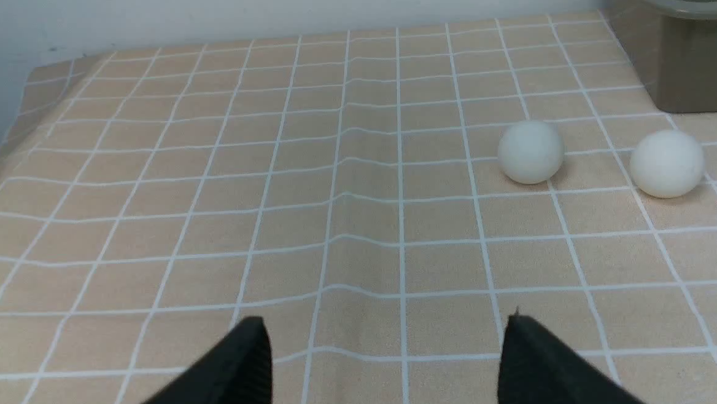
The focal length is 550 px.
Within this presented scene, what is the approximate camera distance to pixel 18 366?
0.288 metres

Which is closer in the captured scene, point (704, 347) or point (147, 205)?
point (704, 347)

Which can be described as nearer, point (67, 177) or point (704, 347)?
point (704, 347)

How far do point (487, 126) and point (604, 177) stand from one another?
0.303 feet

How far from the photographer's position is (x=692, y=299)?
0.271 metres

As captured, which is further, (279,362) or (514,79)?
(514,79)

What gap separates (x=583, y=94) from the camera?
16.54 inches

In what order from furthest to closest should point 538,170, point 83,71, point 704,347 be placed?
point 83,71 → point 538,170 → point 704,347

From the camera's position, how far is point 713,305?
267mm

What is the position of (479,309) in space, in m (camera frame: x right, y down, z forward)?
(0.062, 0.055, 0.282)

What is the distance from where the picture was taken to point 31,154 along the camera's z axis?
0.436 meters

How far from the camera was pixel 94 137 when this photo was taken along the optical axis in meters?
0.450

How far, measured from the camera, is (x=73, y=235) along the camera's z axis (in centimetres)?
36.2

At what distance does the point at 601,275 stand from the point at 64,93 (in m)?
0.500

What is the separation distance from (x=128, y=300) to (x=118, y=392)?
0.195 ft

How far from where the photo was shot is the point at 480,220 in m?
0.330

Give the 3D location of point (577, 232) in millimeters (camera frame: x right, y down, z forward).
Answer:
(125, 17, 314)

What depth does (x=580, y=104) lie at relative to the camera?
0.410 m

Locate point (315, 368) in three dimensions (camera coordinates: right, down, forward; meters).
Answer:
(-0.021, 0.079, 0.264)

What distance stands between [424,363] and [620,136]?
22.1 centimetres

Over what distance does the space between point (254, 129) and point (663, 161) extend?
0.932 ft

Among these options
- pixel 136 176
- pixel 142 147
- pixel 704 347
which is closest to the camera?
pixel 704 347

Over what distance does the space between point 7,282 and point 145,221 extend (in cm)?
8.4
